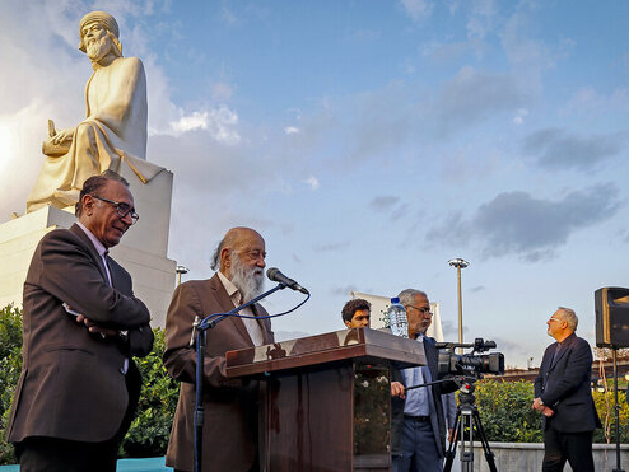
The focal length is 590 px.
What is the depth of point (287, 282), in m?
2.529
